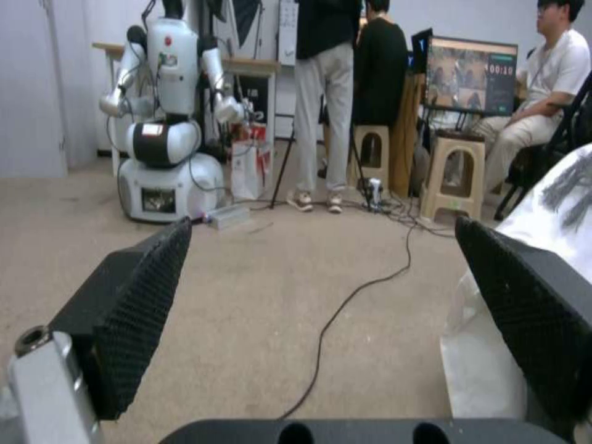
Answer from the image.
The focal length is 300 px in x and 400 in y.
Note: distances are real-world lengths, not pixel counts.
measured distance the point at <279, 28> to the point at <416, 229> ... 240.9 cm
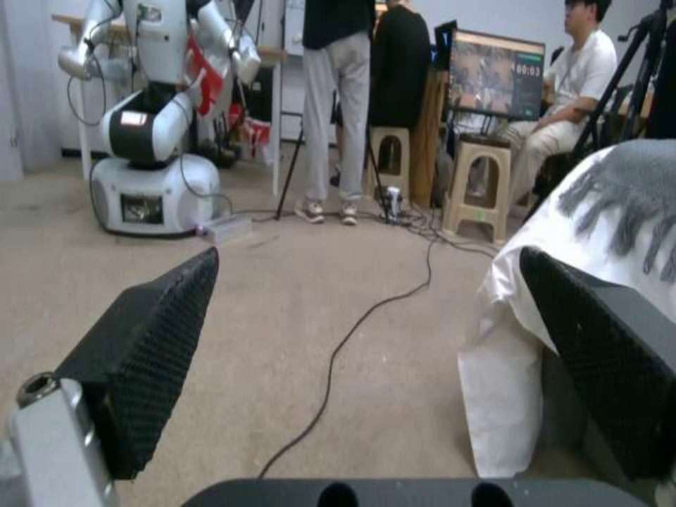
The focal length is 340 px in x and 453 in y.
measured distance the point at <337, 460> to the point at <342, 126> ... 147.7 cm
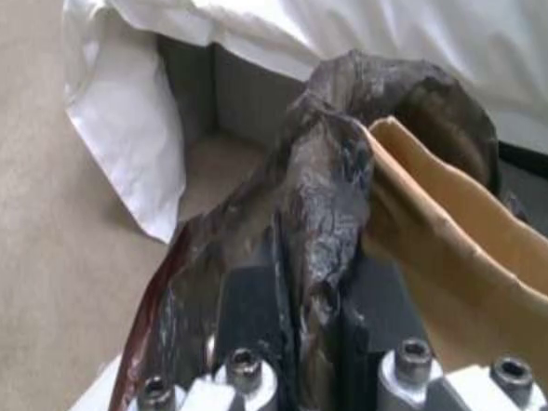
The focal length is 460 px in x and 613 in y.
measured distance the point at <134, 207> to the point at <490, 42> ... 58.0 cm
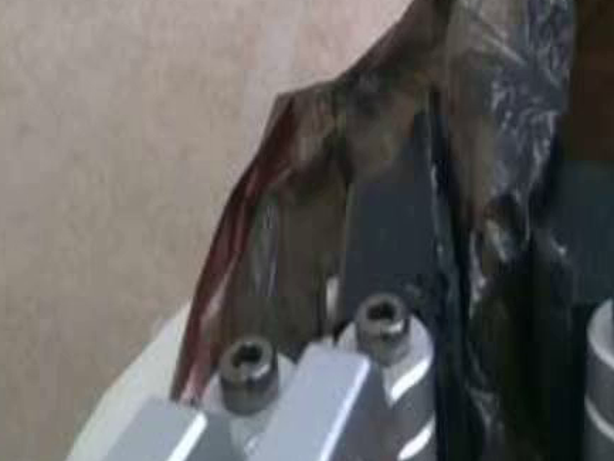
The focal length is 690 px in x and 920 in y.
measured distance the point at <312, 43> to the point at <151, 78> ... 18.6 cm
